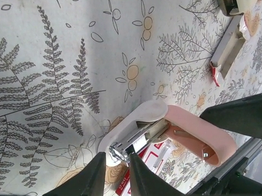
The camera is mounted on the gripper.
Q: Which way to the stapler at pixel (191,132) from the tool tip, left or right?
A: right
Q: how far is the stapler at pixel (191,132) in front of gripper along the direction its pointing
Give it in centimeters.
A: 0.9
